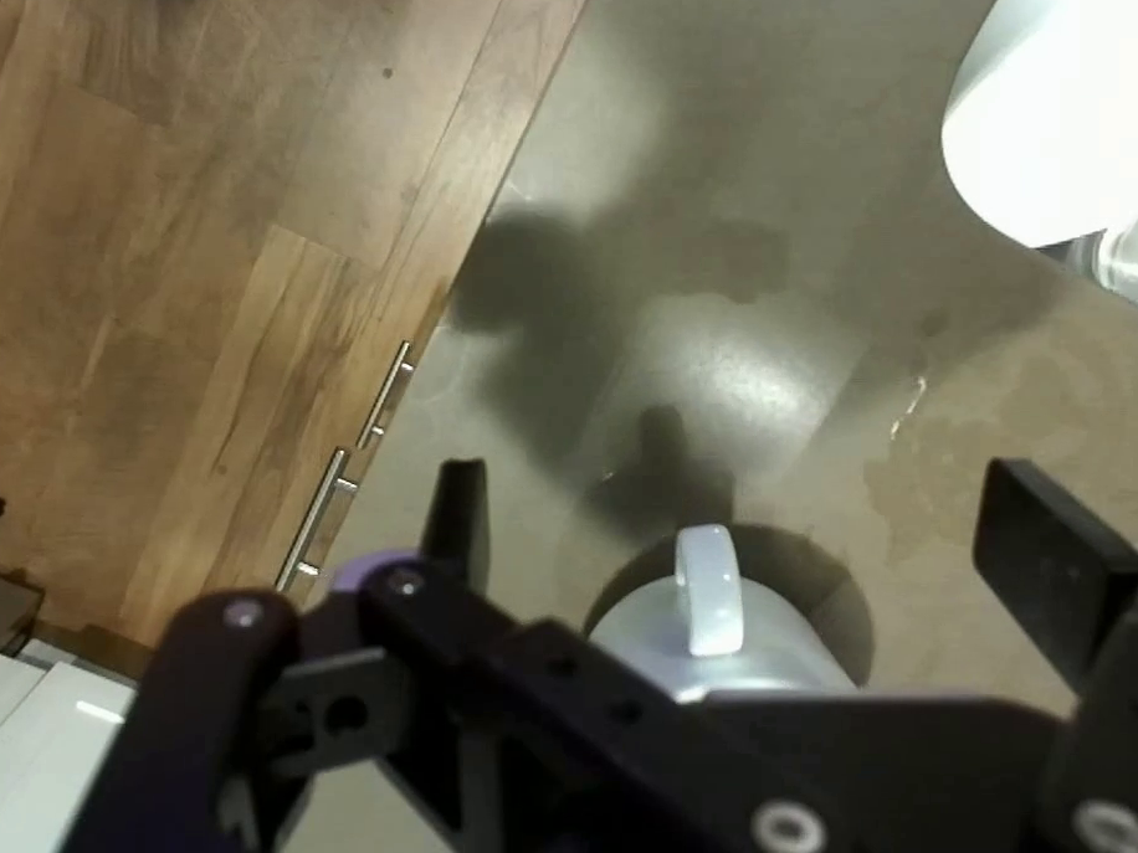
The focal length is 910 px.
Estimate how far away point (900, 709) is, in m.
0.093
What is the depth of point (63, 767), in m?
1.109
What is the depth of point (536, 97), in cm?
110.8
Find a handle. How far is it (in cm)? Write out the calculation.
Position in the image: (703, 550)
Edges: (699, 525), (721, 655)
Size in the image = √((721 - 699)² + (655 - 525)²) = 132 px
Real size ≈ 3.2 cm
Depth = focal length × real size / size in the image = 910 × 3.2 / 132 = 22.1 cm
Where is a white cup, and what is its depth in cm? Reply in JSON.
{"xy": [708, 633], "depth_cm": 22.4}
